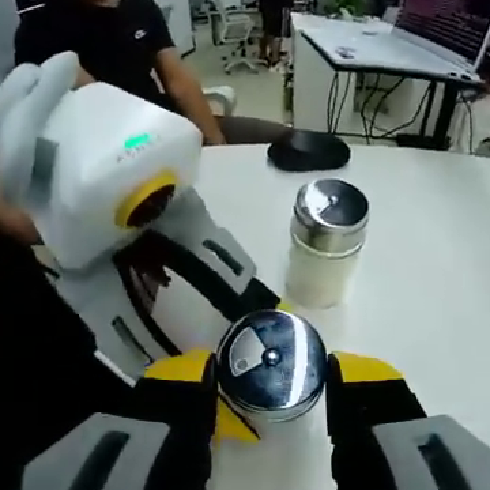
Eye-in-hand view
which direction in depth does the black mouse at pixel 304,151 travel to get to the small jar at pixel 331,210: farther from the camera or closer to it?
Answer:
closer
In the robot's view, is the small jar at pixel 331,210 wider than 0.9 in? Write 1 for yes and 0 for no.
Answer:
1
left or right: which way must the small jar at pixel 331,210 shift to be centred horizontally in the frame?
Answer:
left
